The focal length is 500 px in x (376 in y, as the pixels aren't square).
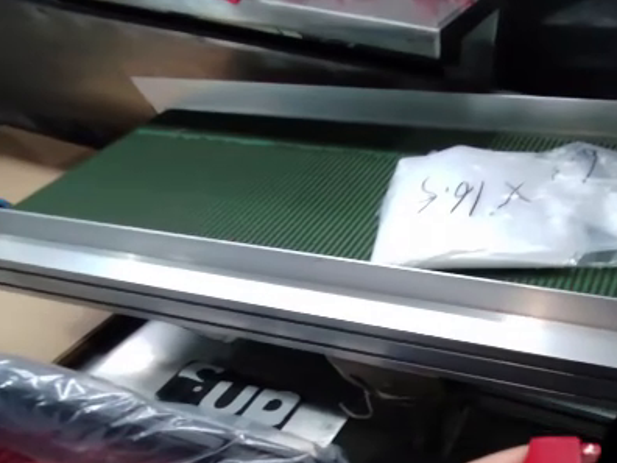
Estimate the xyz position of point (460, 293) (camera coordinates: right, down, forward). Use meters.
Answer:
(0.101, 0.051, 0.340)

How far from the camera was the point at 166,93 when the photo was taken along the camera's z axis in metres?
0.767

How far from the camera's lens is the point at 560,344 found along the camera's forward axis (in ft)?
0.930

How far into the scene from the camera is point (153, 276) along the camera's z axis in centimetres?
48.3

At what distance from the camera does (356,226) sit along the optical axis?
471mm

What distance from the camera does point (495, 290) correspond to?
0.327 meters

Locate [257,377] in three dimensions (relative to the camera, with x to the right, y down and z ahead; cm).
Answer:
(-7.0, 23.0, 61.7)

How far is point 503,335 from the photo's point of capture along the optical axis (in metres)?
0.308

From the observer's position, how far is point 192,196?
0.592 metres

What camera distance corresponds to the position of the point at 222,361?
657mm

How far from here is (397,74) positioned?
2.139 feet
